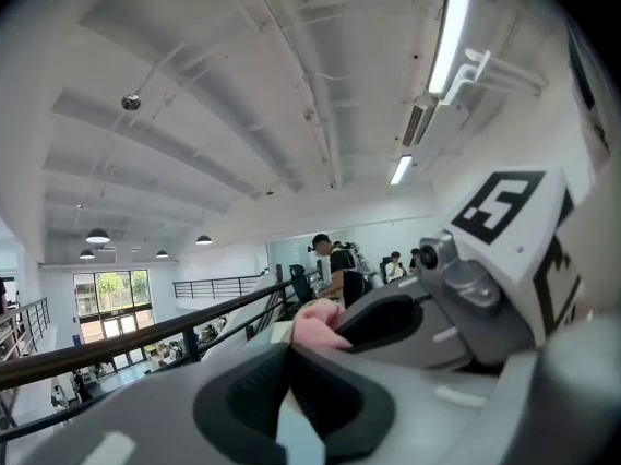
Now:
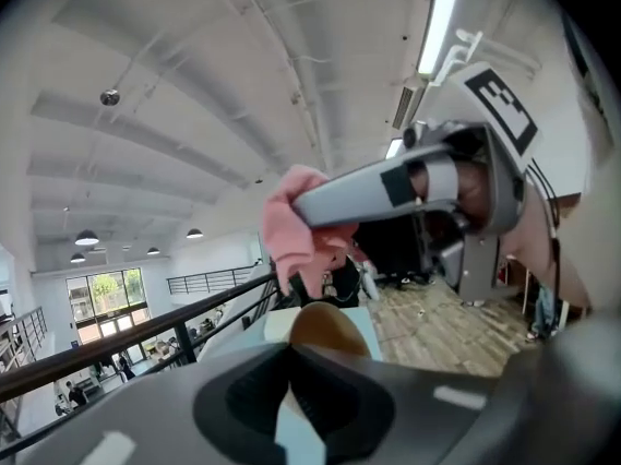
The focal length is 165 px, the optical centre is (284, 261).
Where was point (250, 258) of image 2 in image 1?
[257, 267]
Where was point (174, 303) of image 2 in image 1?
[178, 308]
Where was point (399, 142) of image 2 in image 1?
[409, 159]
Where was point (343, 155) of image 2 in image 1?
[353, 170]
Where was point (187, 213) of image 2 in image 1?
[198, 219]
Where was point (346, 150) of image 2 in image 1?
[356, 165]
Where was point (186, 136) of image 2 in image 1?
[201, 146]
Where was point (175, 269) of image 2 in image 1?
[182, 273]
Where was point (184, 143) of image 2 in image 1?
[200, 152]
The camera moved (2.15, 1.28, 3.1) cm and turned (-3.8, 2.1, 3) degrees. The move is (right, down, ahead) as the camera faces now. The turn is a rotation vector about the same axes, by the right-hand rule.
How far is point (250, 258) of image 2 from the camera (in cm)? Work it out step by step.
Match in image 1: (257, 267)
Lens distortion: small
Without the rotation = (257, 267) rotated by (3.8, -2.1, -3) degrees = (251, 258)
Disparity in x = 251 - 250 = 1 px, too small to triangulate
Depth by eye ≈ 566.0 cm
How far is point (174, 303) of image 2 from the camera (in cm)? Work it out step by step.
Match in image 1: (178, 308)
Lens distortion: too large to triangulate
Depth by eye ≈ 651.8 cm
